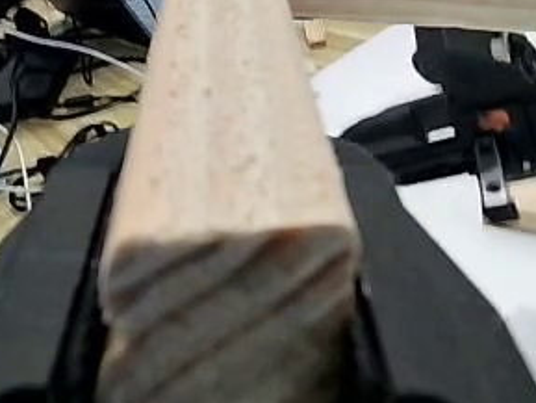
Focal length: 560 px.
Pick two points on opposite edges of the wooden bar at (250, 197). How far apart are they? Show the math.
Actual size: about 2.6 cm
Opposite edges: (119, 185), (348, 206)
Apparent size = sqrt((348 - 119)^2 + (206 - 185)^2) = 230 px
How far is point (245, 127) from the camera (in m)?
0.069
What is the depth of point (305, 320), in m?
0.060
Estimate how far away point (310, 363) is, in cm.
6.2
